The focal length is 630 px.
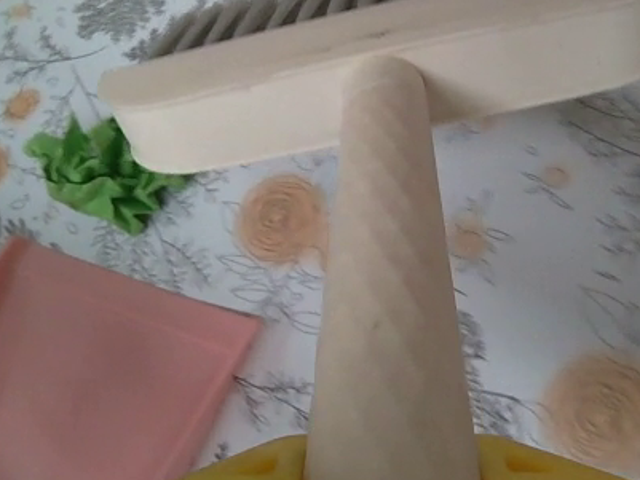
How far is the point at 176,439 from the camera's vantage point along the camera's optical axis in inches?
9.93

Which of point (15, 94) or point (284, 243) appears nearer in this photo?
point (284, 243)

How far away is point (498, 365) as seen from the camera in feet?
0.71

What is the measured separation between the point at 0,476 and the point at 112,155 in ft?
0.47

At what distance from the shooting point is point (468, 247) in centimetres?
23.3

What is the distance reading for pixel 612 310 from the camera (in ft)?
0.68

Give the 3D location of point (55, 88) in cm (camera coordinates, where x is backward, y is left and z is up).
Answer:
(-34.4, 14.0, 8.1)

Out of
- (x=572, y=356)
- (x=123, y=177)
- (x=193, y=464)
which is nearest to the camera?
(x=572, y=356)

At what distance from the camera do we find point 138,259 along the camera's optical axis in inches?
11.30

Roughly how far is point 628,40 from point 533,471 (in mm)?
106

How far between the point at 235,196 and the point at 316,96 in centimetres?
13.4

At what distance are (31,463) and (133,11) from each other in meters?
0.23

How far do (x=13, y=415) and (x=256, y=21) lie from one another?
0.21 metres

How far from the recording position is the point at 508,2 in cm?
14.2

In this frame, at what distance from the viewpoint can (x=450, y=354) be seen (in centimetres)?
8.7

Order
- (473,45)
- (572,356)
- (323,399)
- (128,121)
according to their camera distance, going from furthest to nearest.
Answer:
(572,356)
(128,121)
(473,45)
(323,399)

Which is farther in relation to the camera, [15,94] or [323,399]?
[15,94]

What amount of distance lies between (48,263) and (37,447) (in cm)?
8.2

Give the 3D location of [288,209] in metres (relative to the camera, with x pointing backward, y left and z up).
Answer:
(-0.267, 0.013, 0.013)

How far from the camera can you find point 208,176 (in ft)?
0.94

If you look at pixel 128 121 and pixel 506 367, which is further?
pixel 506 367

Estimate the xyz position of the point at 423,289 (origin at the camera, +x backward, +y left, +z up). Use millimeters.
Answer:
(-93, -16, -7)

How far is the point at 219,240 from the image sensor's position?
0.902ft
